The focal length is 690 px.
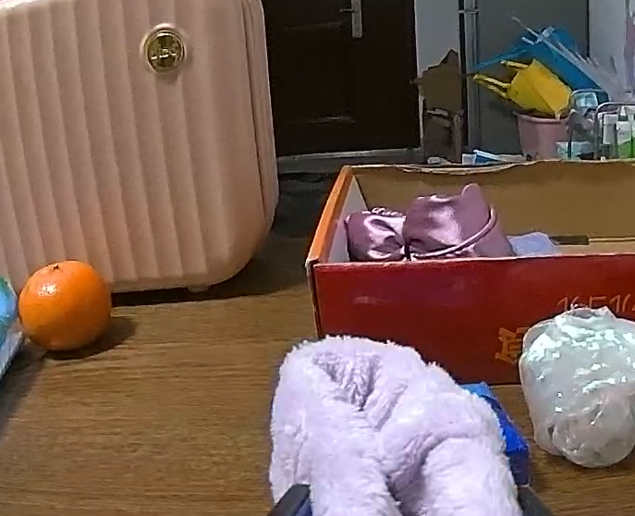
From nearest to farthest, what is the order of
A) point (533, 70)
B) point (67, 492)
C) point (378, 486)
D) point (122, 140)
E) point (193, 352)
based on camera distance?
1. point (378, 486)
2. point (67, 492)
3. point (193, 352)
4. point (122, 140)
5. point (533, 70)

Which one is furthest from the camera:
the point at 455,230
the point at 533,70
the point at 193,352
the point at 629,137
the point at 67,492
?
the point at 533,70

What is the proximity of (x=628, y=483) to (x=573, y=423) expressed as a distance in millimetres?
37

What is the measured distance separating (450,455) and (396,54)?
472.8cm

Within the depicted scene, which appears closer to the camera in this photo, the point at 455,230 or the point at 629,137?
the point at 455,230

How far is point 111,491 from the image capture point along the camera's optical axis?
0.29 metres

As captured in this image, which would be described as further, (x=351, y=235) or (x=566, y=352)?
(x=351, y=235)

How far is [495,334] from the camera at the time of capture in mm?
327

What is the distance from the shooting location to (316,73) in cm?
471.5

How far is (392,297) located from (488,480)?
7.93 inches

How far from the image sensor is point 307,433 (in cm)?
15.1

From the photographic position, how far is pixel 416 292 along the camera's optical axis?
32.3 cm

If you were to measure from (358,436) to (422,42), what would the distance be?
4.72 m

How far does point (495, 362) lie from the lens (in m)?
0.33

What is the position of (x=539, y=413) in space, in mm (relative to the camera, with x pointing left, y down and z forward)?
(-90, 63, 268)

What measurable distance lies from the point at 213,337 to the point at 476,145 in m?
2.77

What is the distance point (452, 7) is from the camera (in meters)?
4.45

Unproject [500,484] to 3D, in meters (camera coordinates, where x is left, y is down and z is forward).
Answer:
(-0.035, 0.044, 0.126)

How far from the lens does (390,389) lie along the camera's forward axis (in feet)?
0.52

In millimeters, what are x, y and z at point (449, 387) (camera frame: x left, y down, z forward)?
(-30, 30, 157)

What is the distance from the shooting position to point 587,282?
1.021ft

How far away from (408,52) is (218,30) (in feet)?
14.44

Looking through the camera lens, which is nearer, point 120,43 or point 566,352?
point 566,352
